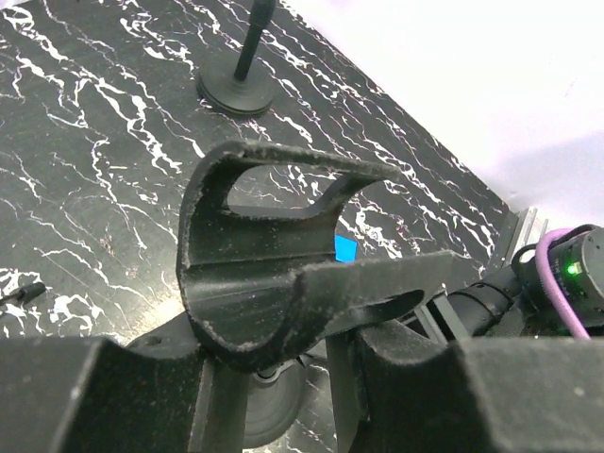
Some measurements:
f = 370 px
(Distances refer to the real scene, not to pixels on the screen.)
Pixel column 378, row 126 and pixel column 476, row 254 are 10.1 inches apart.
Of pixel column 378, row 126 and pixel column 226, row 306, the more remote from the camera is pixel column 378, row 126.
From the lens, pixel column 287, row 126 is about 21.0 inches away.
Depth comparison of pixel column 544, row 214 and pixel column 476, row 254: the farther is pixel column 544, row 214.
